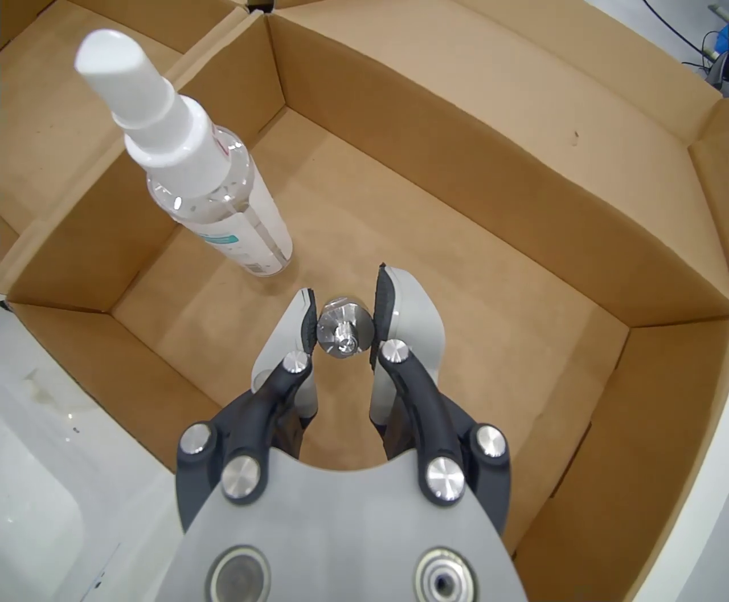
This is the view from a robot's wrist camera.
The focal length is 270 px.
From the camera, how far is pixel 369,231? About 19.3 centimeters
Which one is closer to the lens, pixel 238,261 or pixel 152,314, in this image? Pixel 238,261
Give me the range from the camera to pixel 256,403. About 7.4 centimeters
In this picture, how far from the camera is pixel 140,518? About 16.2 centimeters
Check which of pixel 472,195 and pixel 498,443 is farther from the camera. Pixel 472,195
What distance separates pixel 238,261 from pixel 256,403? About 9.7 centimeters
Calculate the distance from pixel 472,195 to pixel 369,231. About 7.2 centimeters
